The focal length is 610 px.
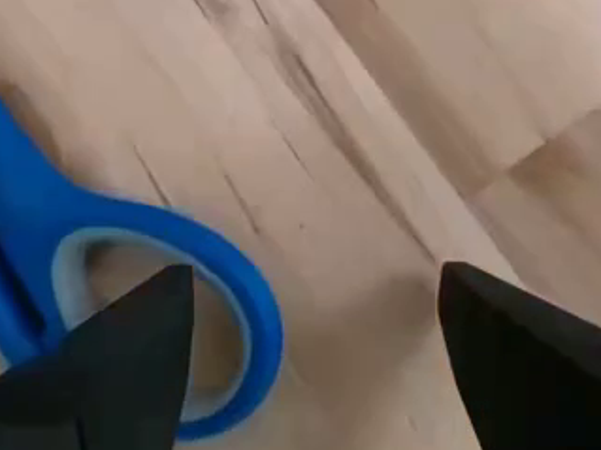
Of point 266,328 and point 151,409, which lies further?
point 266,328

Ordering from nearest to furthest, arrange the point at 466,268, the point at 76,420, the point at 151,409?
1. the point at 76,420
2. the point at 151,409
3. the point at 466,268

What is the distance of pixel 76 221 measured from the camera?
0.370 feet

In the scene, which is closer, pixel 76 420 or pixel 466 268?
pixel 76 420

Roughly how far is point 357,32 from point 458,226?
0.041 meters

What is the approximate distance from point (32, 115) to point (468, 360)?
0.094m

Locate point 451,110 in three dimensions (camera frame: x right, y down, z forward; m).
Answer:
(0.027, -0.021, 0.112)

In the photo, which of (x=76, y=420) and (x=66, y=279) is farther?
(x=66, y=279)

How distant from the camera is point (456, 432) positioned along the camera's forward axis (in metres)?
0.119

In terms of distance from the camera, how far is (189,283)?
99mm

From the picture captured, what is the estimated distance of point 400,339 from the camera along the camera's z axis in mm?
118

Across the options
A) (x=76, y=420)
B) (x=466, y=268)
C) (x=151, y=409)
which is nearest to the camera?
(x=76, y=420)

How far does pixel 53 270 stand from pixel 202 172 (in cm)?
3.4

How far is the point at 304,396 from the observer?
121mm

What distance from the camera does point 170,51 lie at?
0.115m

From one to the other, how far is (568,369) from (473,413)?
0.028 m

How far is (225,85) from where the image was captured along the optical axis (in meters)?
0.115

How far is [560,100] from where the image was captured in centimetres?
11.0

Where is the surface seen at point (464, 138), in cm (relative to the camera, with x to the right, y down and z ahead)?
(3.0, -1.6, 11.2)

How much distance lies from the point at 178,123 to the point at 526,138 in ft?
0.213

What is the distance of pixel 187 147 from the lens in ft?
0.386

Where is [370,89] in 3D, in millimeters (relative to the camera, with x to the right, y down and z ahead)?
(13, -25, 113)
